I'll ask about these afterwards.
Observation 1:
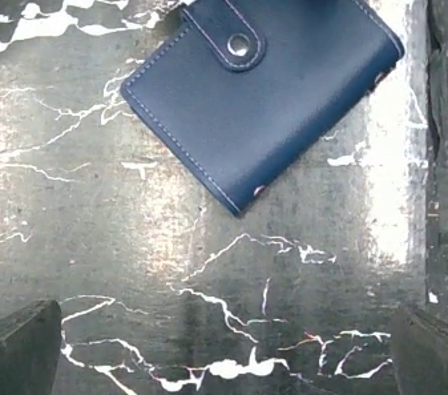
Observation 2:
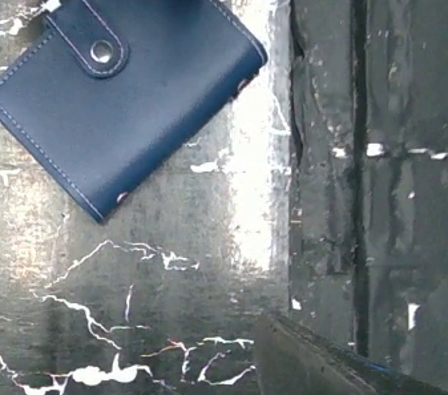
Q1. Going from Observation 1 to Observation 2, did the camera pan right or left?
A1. right

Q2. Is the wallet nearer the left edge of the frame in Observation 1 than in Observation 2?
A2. no

